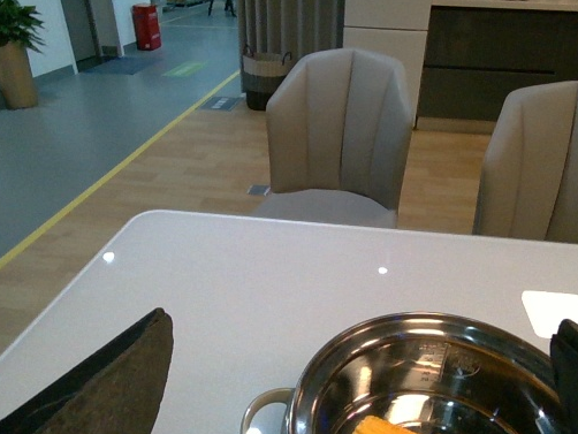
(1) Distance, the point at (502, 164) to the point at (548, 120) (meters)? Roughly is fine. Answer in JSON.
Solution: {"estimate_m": 0.16}
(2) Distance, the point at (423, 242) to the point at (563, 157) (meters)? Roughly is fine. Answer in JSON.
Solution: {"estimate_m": 0.61}
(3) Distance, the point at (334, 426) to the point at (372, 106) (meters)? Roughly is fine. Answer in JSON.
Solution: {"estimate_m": 1.17}
